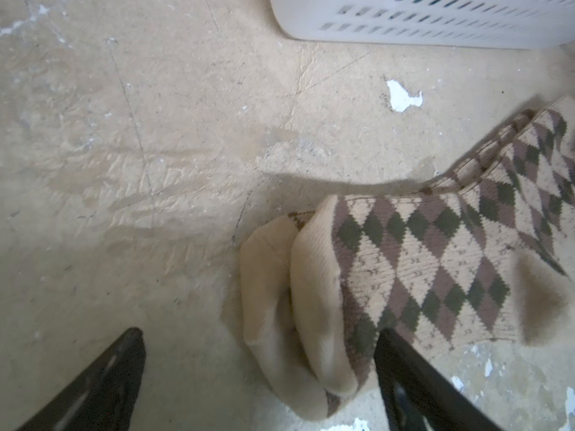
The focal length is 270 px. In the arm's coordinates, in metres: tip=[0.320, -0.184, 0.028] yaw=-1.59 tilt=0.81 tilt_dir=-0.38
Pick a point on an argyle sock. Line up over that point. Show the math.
Argyle sock: pixel (440, 266)
Spot straight below the gripper: (254, 339)
Offset right in the image ≈ 0.101 m
Offset up in the image ≈ 0.026 m
Image right, in the arm's axes = (cos(yaw), sin(yaw)) = (cos(-1.59), sin(-1.59)) = (-0.019, -1.000)
Image up, in the arm's axes = (-sin(yaw), cos(yaw)) = (1.000, -0.019)
Move = offset right × image right + offset up × image up = 0.101 × (-0.019, -1.000) + 0.026 × (1.000, -0.019) = (0.024, -0.101) m
Goal = tip + move = (0.320, -0.184) + (0.024, -0.101) = (0.344, -0.285) m
Length of the move = √(0.024² + (-0.101)²) = 0.104 m
Lined up already (within 0.02 m)? 0.104 ≥ 0.02, so no
